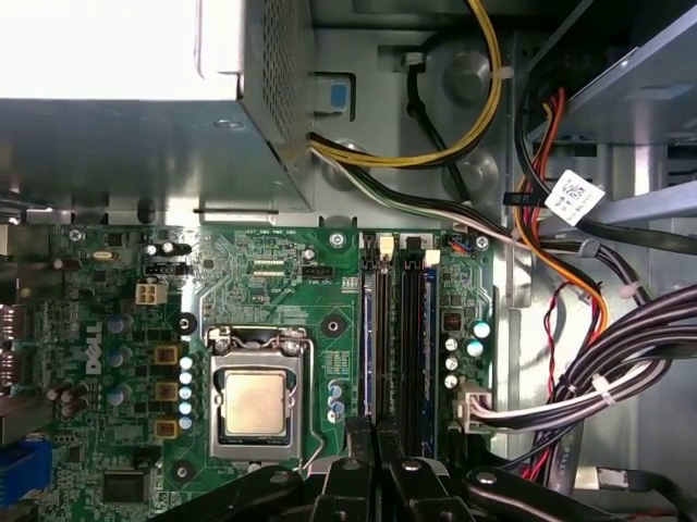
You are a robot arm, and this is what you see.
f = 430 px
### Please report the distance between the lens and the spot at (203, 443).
around 21.5 cm

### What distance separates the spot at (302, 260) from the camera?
around 21.7 cm

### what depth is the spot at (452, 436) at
around 20.2 cm

